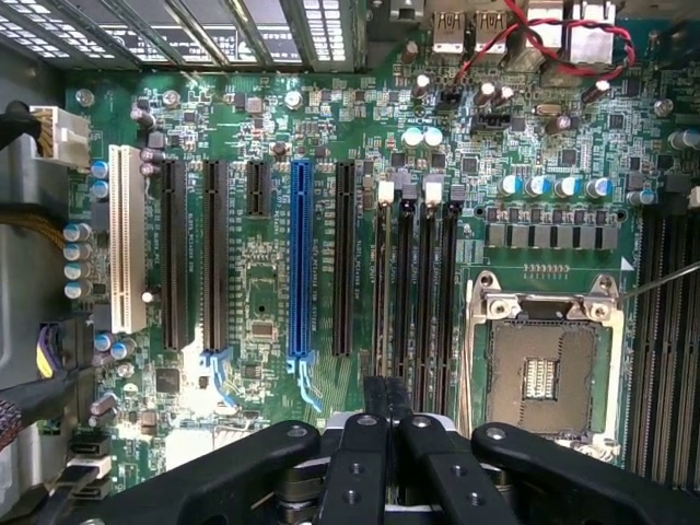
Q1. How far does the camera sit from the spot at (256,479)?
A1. It's 0.090 meters away.

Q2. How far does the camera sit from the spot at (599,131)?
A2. It's 0.197 meters away.

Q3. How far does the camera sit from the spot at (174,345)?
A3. It's 0.200 meters away.

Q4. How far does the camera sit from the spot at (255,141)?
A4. It's 0.202 meters away.

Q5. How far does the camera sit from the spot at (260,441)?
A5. It's 0.098 meters away.

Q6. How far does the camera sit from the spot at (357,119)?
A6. It's 0.200 meters away.

